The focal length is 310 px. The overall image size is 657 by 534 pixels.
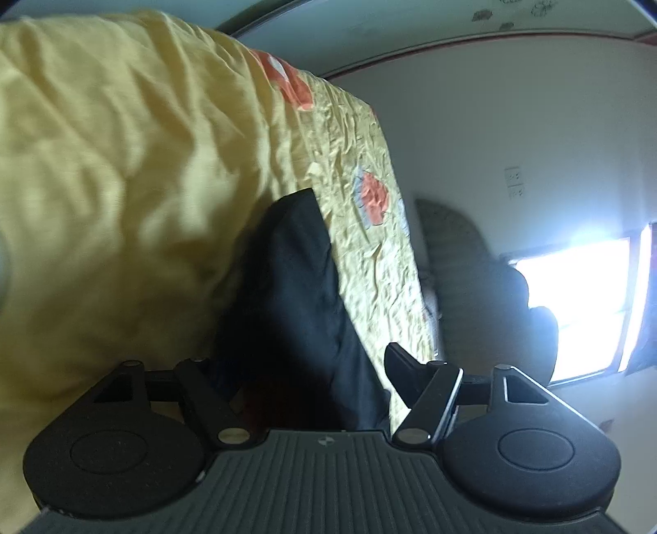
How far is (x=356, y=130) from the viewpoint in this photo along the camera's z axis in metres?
0.45

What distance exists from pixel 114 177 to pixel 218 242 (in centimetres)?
6.8

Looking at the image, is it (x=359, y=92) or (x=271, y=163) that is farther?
(x=359, y=92)

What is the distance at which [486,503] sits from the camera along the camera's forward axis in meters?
0.04

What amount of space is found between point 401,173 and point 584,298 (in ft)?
4.58

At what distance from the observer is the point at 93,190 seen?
86mm

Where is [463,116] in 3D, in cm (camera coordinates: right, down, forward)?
(67.8, -77.8, 124.0)

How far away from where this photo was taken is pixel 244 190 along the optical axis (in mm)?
175

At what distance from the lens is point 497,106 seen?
45.65 inches

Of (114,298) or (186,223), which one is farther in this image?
(186,223)

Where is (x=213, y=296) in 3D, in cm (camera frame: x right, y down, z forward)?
(-5.6, 1.0, 14.7)

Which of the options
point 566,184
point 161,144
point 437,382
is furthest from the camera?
point 566,184

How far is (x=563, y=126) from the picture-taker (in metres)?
1.06

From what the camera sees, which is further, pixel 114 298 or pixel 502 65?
pixel 502 65

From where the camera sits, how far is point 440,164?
137.3 cm

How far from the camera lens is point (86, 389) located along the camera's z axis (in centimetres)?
8.0

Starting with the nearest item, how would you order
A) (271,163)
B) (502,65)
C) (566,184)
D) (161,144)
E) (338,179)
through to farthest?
1. (161,144)
2. (271,163)
3. (338,179)
4. (502,65)
5. (566,184)

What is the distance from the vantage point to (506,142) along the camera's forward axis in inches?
48.09

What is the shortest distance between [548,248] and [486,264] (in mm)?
397

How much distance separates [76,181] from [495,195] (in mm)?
1632

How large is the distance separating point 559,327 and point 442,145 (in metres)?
1.36

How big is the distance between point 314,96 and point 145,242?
27.8cm

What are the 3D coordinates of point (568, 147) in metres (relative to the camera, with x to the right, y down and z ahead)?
(1.258, -0.661, 1.100)
